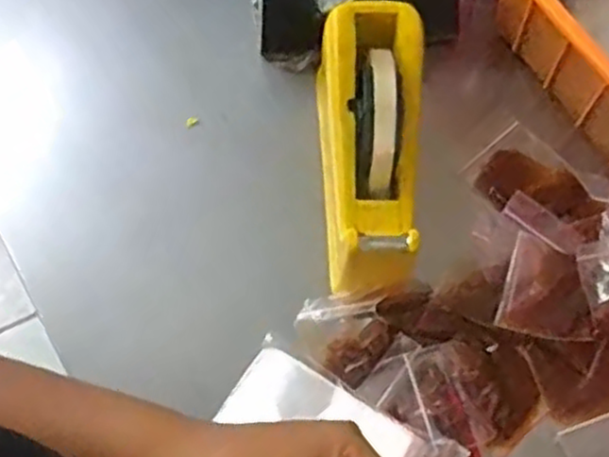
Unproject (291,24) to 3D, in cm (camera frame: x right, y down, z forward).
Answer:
(-1.0, -16.4, 59.2)

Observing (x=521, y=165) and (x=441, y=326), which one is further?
(x=521, y=165)

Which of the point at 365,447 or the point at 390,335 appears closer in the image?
the point at 365,447

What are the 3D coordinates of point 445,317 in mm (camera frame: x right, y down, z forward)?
(100, 63, 514)

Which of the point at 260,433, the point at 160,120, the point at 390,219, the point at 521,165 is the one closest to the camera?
the point at 260,433

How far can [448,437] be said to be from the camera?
1.575 ft

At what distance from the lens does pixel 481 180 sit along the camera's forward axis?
0.555 metres

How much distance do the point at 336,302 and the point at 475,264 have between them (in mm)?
106

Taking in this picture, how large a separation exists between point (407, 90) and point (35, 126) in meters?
0.348

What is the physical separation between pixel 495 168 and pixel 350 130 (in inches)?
5.31

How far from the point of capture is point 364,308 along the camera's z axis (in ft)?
1.603

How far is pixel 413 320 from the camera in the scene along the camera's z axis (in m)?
0.516

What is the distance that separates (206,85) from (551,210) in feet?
0.995

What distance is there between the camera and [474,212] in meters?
0.540

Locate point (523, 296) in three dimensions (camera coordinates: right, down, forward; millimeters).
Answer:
(156, 49, 515)

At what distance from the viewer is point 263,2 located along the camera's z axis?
1.892ft

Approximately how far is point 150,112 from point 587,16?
367 mm

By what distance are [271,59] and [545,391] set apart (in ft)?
1.102

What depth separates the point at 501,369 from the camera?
1.658ft

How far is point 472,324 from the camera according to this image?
51.2 cm

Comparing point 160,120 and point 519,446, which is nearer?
point 519,446

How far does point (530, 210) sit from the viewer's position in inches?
21.49

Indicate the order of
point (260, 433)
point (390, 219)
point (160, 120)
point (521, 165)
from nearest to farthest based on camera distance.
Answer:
point (260, 433)
point (390, 219)
point (521, 165)
point (160, 120)
